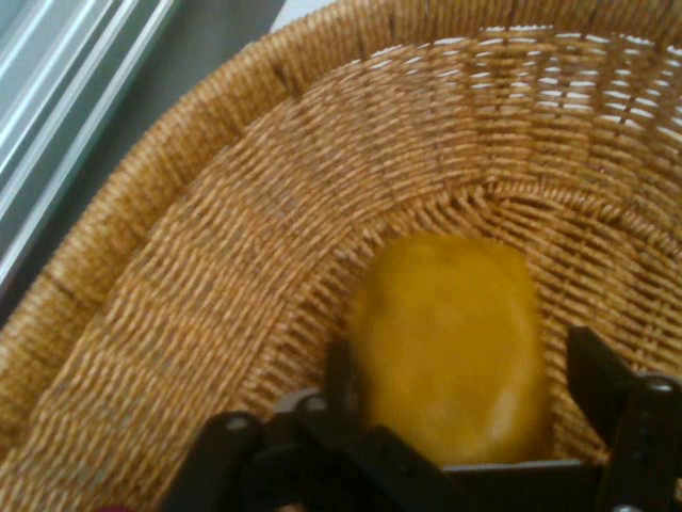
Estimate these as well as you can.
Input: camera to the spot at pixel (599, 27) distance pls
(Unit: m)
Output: about 0.215 meters
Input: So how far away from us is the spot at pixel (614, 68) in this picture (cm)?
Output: about 22.3 centimeters
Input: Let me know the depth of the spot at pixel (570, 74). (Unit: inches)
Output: about 9.0 inches
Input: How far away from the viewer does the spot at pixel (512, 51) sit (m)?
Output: about 0.228 meters
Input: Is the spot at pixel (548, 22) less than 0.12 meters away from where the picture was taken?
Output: no
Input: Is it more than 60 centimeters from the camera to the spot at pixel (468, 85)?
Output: no
